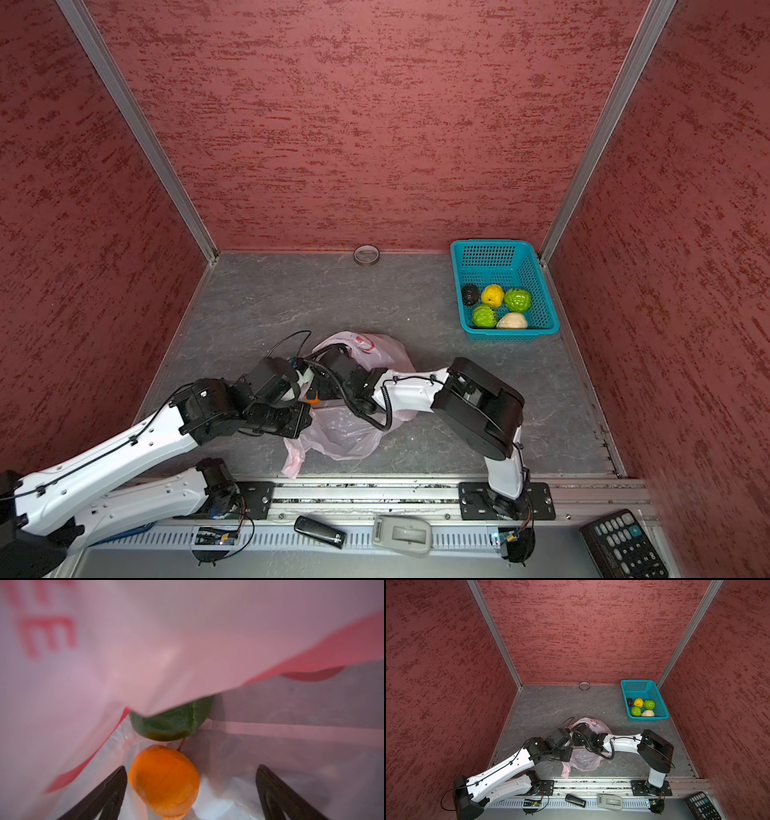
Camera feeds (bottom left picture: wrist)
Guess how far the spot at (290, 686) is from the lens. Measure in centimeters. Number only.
10.3
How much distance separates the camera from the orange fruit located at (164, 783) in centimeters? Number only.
10.0
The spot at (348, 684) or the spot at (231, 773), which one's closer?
spot at (348, 684)
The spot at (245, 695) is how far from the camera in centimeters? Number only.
11.8
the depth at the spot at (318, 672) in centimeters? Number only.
9.5
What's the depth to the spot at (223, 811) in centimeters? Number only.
11.7
